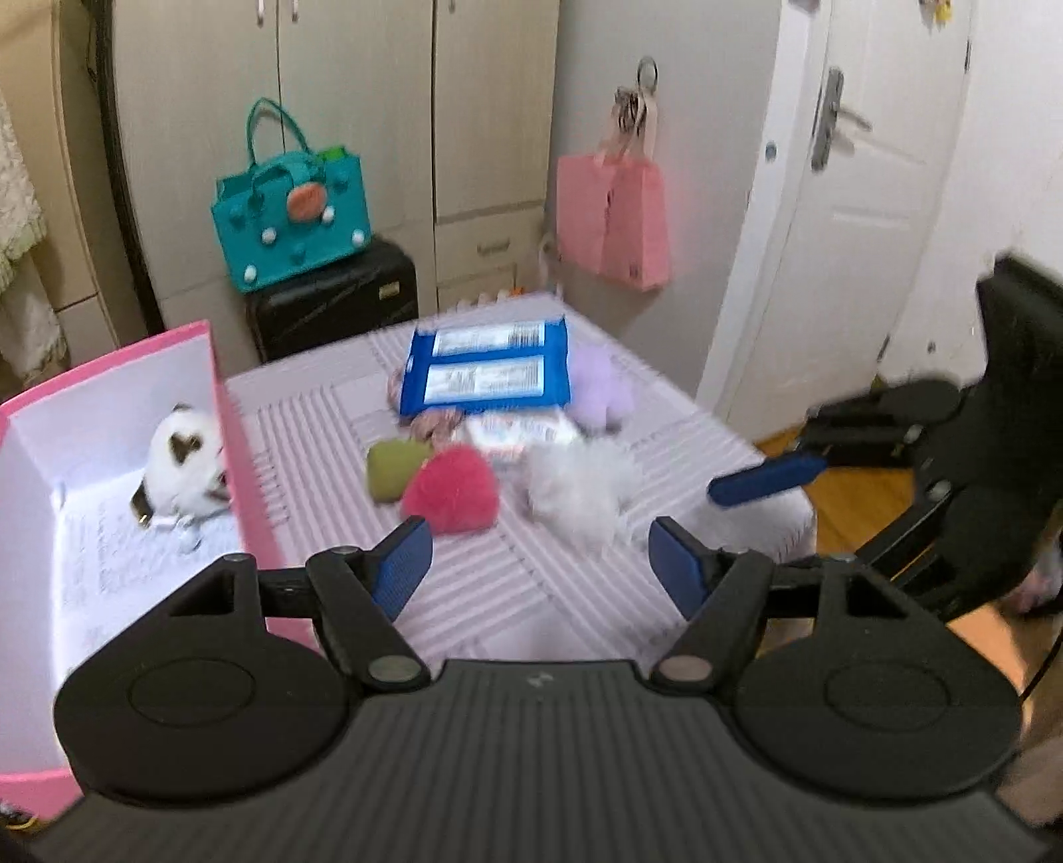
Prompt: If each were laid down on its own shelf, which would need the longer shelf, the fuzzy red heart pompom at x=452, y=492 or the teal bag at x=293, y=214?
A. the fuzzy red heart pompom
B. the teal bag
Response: B

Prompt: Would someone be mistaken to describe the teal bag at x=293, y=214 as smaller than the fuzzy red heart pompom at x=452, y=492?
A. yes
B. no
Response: A

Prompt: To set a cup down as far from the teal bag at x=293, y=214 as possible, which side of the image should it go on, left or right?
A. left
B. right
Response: B

